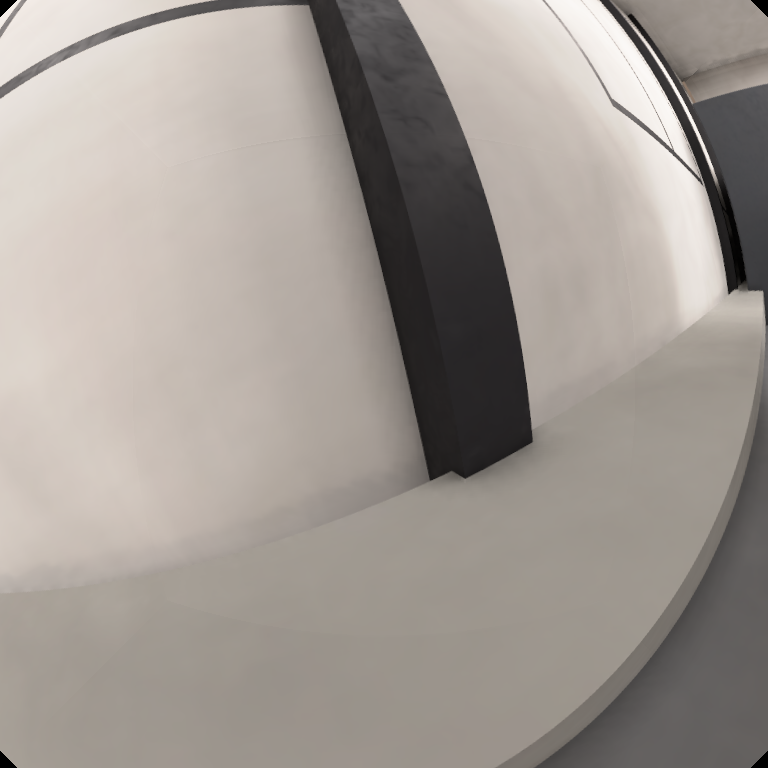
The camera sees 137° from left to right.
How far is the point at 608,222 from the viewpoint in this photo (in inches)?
16.23

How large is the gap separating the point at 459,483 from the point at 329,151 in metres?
0.318

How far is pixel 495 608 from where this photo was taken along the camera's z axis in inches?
4.63

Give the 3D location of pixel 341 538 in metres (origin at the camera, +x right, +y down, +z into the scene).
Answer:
(-0.030, 0.107, 0.204)

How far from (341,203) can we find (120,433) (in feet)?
0.915

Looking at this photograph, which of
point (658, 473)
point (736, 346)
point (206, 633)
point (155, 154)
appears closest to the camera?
point (206, 633)

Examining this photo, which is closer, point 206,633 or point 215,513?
point 206,633

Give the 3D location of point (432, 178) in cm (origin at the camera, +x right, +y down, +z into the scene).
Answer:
(3.7, -15.8, 20.9)

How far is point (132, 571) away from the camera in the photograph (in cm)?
20.7

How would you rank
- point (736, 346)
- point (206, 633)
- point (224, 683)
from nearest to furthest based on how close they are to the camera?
point (224, 683), point (206, 633), point (736, 346)

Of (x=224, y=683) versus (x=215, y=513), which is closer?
(x=224, y=683)

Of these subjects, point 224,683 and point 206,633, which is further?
point 206,633

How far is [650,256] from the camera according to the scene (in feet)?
1.598

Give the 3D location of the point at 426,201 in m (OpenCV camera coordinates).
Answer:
(0.031, -0.135, 0.209)

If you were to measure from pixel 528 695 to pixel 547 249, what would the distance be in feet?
1.425

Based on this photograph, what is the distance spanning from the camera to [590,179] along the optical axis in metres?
0.391

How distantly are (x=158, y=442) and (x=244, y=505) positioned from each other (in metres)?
0.093

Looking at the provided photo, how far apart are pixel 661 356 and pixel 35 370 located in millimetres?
793

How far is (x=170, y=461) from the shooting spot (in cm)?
22.2

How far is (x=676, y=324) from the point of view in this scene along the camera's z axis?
565 mm

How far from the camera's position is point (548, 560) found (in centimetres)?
13.5

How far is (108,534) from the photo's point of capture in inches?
7.81

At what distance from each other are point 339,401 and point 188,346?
0.446 feet
